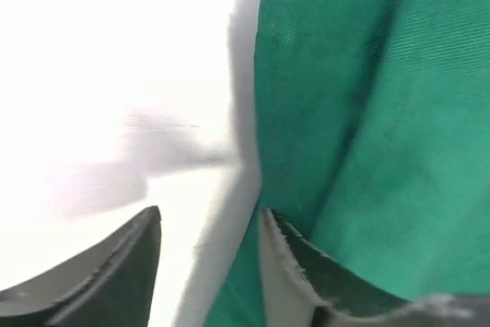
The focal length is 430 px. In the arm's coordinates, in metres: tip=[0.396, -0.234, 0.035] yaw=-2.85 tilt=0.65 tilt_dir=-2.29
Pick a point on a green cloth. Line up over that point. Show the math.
Green cloth: at (417, 69)
Going straight down, the gripper lands at: (186, 189)
Error right in the image ≈ 0.050 m
Error up in the image ≈ 0.053 m
Image right, in the arm's axes = (cos(yaw), sin(yaw)) = (cos(-2.85), sin(-2.85)) = (-0.958, -0.287)
Image up, in the arm's axes = (-sin(yaw), cos(yaw)) = (0.287, -0.958)
Move = error right × image right + error up × image up = 0.050 × (-0.958, -0.287) + 0.053 × (0.287, -0.958) = (-0.033, -0.065) m
Target = tip + move = (0.396, -0.234) + (-0.033, -0.065) = (0.363, -0.299) m
Length of the move = √((-0.033)² + (-0.065)²) = 0.073 m
Lined up to begin with (within 0.02 m)? 0.073 ≥ 0.02, so no
